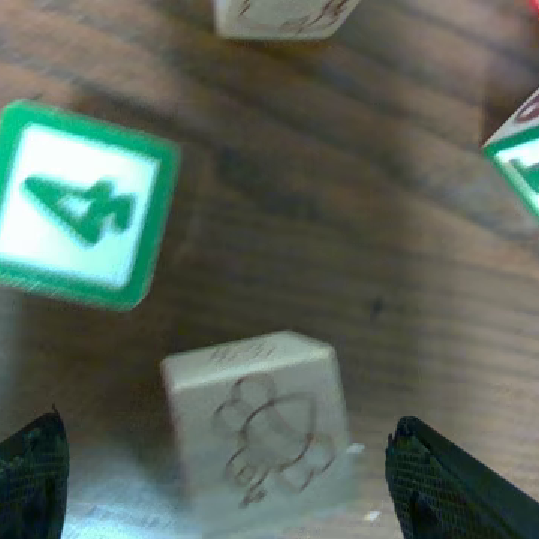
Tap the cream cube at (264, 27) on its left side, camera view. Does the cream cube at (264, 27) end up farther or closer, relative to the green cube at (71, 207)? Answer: farther
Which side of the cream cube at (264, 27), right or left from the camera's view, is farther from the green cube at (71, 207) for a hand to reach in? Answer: right
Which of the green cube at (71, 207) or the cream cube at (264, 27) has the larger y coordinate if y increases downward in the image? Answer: the green cube
